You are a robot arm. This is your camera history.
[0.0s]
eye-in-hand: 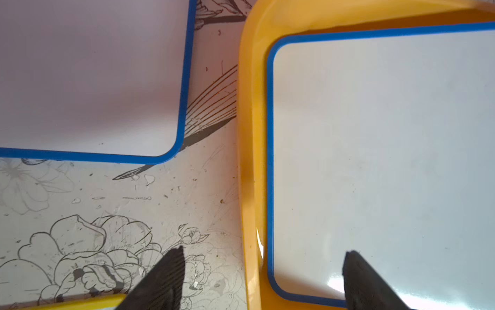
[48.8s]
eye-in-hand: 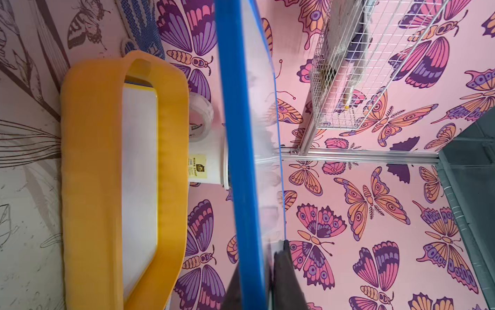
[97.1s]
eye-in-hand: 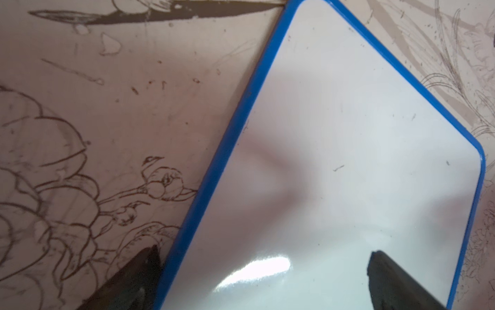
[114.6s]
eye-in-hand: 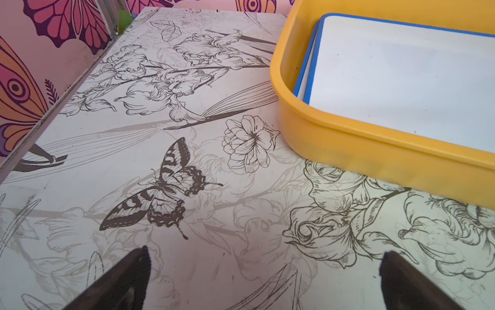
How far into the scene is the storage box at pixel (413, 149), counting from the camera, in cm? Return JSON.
{"answer_cm": 13.9}
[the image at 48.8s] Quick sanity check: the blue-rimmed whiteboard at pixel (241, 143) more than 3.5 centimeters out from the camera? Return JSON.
{"answer": true}
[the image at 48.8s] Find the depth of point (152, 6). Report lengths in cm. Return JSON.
{"answer_cm": 41.9}
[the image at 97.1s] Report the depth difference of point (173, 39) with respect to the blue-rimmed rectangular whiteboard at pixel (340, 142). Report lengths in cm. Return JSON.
{"answer_cm": -3.5}
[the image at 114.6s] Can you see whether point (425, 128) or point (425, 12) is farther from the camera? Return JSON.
{"answer": "point (425, 12)"}
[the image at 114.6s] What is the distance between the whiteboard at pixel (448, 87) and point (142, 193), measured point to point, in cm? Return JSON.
{"answer_cm": 29.2}
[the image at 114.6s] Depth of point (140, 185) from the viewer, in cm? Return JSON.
{"answer_cm": 20.6}
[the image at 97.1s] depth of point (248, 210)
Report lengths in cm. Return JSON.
{"answer_cm": 11.6}
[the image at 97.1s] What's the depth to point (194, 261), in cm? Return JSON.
{"answer_cm": 10.9}
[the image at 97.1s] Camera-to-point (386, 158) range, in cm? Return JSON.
{"answer_cm": 14.6}
